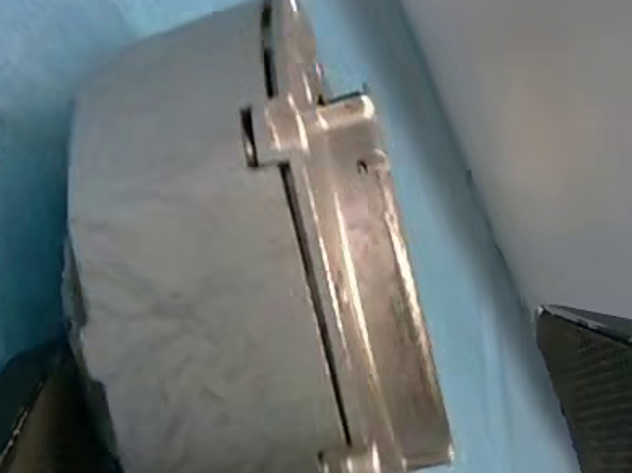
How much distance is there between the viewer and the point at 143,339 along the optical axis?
2.91 inches

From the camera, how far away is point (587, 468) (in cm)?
9.4

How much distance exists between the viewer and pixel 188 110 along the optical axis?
0.260 feet

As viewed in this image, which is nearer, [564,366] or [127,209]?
[127,209]

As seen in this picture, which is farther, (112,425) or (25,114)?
(25,114)

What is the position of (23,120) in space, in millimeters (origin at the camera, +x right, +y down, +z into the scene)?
(-51, -20, 108)

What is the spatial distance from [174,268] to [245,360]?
0.047ft

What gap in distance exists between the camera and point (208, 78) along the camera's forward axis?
8.0 centimetres

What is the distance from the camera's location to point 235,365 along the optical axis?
0.08m

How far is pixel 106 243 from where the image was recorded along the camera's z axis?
0.07 meters

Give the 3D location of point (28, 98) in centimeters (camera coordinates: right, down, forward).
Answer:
(-5.1, -2.5, 11.1)

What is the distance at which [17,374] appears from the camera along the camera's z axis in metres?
0.07

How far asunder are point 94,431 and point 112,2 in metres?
0.10

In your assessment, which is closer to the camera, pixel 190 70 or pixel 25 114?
pixel 190 70

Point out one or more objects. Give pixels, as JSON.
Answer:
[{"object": "flanged metal lid", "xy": [350, 261]}]

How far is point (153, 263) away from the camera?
7.4 centimetres
